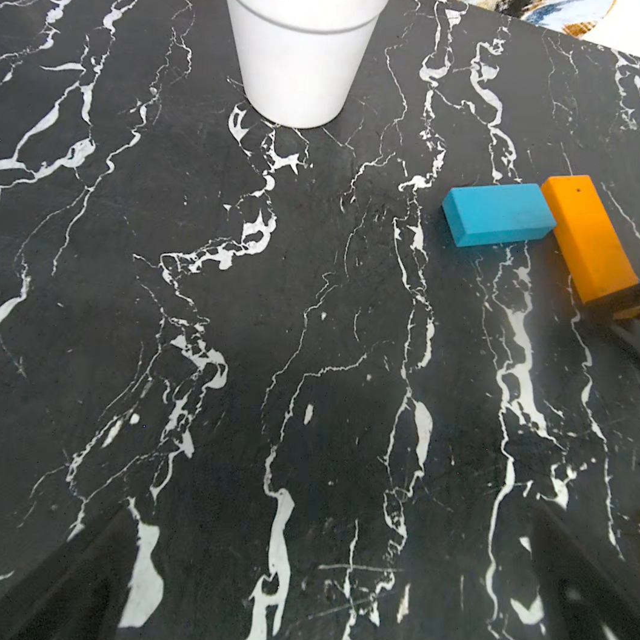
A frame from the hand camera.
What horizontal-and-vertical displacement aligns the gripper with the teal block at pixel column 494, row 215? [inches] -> I'd say 3.6 inches right and 0.8 inches up.
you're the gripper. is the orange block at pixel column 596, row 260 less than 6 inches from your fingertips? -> no
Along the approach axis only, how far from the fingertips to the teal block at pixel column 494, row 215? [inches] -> Approx. 6.5 inches.
